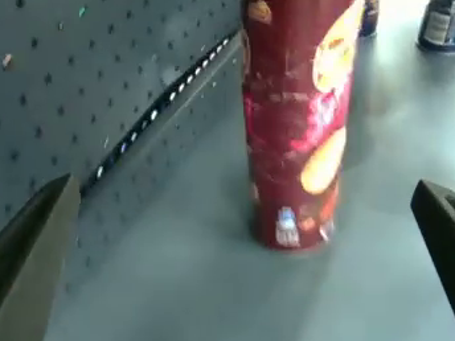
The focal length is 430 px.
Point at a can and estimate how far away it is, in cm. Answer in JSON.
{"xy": [303, 0], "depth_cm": 20.1}
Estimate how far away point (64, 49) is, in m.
0.294
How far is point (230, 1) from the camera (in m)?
0.494
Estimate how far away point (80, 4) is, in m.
0.299
